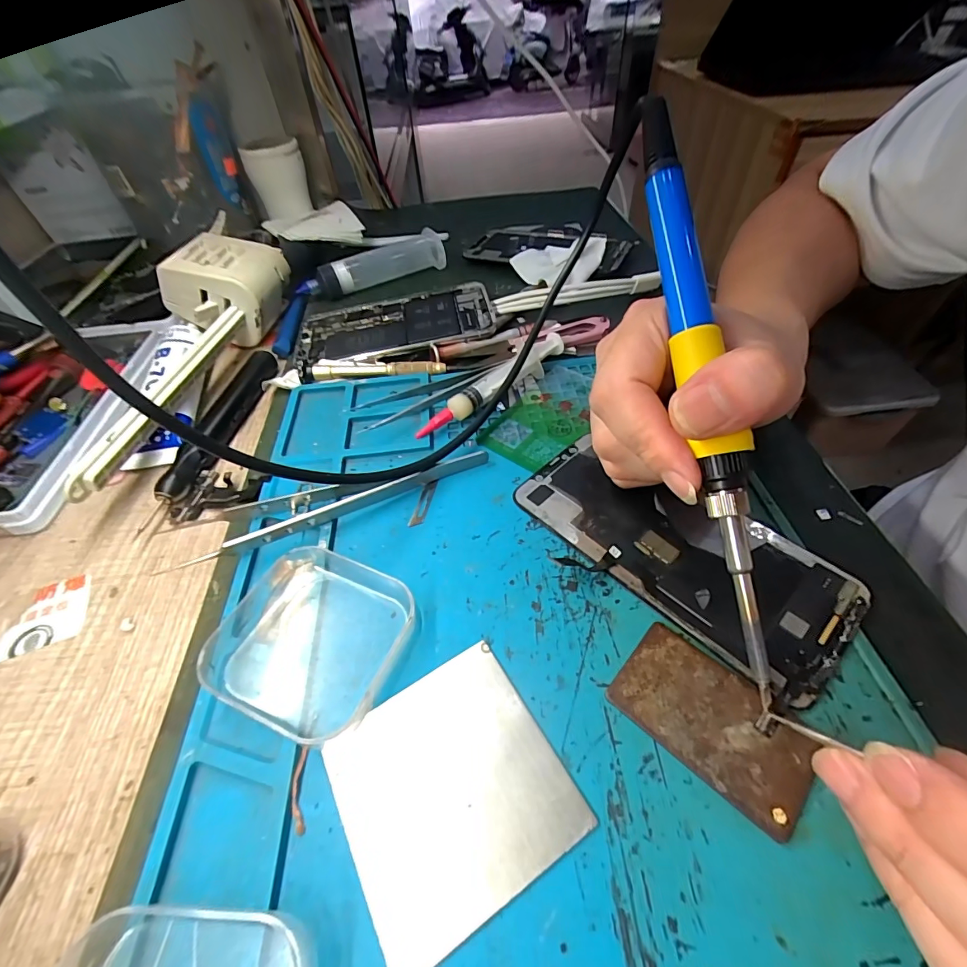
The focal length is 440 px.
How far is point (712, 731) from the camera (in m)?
0.147
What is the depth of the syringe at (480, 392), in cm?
26.3
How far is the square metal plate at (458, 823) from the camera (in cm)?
14.2
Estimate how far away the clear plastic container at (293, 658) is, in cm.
17.0
